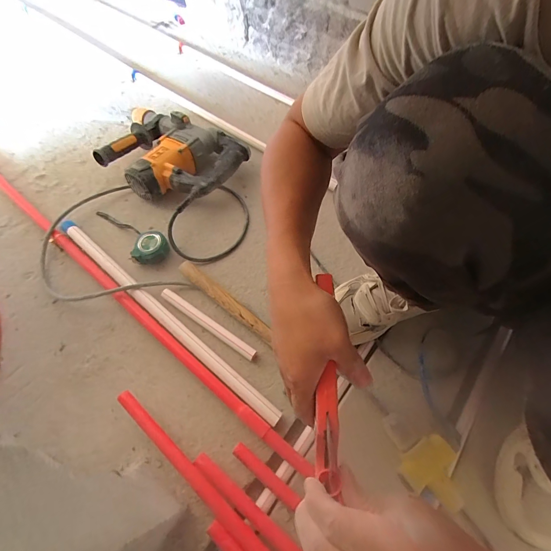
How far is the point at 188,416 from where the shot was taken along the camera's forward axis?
50.4 cm

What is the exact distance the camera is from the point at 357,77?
280mm

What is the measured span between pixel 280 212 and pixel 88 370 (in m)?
0.45

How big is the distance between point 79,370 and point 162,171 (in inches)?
16.82

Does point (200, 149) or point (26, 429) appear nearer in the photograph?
point (26, 429)

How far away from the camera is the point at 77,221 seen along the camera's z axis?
0.68 m

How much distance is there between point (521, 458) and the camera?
17.64 inches

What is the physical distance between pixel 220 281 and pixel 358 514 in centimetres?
46.3

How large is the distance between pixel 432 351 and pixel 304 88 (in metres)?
0.92

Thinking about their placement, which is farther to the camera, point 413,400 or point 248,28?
point 248,28

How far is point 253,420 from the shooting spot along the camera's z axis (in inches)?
18.81

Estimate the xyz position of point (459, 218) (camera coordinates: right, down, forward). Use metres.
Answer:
(0.098, -0.031, 0.168)

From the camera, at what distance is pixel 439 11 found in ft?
0.65

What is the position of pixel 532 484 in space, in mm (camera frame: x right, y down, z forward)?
(348, 283, 426)

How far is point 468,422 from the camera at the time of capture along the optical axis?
510 mm

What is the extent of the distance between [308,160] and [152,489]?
0.45 m

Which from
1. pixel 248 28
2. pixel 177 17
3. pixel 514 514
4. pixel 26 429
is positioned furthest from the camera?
pixel 177 17

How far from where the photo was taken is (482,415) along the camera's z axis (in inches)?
20.22

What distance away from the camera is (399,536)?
0.20m

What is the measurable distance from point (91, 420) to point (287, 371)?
391 millimetres

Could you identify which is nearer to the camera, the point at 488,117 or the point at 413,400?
the point at 488,117

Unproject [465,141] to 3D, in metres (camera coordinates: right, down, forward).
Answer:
(0.091, -0.064, 0.150)

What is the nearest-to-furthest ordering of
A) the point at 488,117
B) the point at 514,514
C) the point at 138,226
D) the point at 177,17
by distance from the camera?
the point at 488,117
the point at 514,514
the point at 138,226
the point at 177,17
